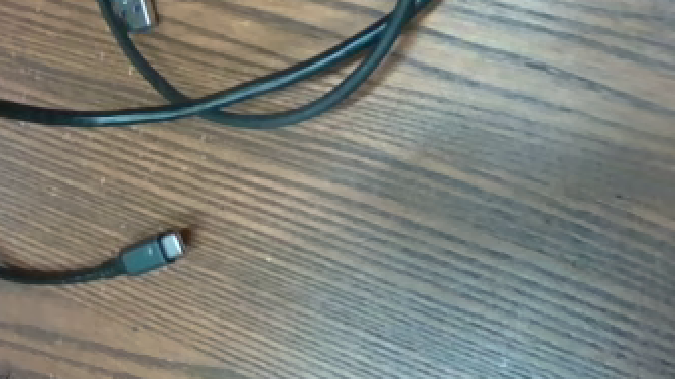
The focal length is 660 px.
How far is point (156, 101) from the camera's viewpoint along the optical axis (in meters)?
0.22

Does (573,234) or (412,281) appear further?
(412,281)

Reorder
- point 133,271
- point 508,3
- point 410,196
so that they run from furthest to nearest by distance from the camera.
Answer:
point 133,271
point 410,196
point 508,3

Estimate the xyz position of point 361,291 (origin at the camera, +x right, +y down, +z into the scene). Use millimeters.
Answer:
(8, 32, 208)

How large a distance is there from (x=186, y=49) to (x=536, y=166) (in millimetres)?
116

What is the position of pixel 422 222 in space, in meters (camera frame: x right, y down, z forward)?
(0.025, 0.010, 0.195)

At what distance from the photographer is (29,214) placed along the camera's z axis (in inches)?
10.15

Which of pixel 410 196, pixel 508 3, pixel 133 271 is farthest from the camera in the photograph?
pixel 133 271

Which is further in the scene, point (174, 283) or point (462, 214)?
point (174, 283)

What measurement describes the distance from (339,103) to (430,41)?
3.3 centimetres

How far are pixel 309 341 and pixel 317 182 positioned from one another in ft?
0.18

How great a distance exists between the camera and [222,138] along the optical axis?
0.705ft

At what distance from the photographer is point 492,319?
193 millimetres

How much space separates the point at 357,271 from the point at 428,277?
2.3 cm

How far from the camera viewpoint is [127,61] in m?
0.22

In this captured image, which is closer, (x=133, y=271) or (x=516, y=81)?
(x=516, y=81)

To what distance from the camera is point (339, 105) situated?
19.7 centimetres

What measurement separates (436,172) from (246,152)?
0.206ft

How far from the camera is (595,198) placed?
0.17 meters

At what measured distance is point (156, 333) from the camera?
0.25 metres

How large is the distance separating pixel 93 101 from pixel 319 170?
0.09m

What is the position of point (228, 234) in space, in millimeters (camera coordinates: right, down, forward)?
(-37, 15, 223)

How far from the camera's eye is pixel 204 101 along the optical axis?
0.20 meters
